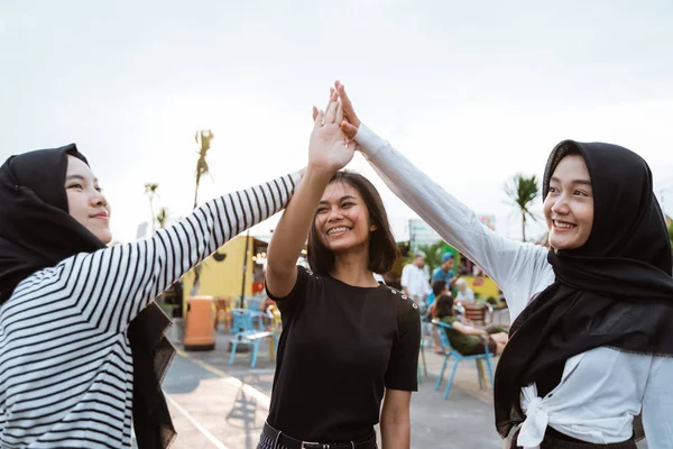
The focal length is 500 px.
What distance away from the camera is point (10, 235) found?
1.22m

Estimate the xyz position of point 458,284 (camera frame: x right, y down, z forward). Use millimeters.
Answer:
(2783, 1372, 11547)

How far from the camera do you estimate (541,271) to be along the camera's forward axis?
1.88 metres

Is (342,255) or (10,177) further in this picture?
(342,255)

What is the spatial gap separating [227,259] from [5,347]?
52.8 ft

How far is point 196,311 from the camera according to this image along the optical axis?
33.1 ft

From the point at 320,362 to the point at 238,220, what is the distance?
623 mm

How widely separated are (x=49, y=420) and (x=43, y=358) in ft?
0.46

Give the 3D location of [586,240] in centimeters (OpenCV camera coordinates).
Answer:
(85, 6, 171)

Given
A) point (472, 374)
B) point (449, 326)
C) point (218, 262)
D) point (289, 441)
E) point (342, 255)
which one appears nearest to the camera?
point (289, 441)

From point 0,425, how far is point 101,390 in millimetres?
254

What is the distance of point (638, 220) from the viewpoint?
1.66 meters

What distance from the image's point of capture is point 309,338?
1.68 metres

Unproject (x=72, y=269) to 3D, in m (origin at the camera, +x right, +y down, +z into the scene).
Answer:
(-0.59, 0.10, 1.12)

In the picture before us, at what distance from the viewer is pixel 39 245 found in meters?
1.21

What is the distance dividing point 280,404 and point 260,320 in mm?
8578

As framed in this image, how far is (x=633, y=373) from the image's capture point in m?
1.56

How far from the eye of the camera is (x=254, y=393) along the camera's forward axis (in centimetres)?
646

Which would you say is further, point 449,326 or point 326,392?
point 449,326

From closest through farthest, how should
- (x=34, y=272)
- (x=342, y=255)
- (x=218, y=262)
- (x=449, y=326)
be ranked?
(x=34, y=272) < (x=342, y=255) < (x=449, y=326) < (x=218, y=262)

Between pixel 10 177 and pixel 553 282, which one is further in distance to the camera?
pixel 553 282

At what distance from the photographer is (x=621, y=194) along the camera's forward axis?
5.37 feet

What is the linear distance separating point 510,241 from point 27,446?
1.62 m
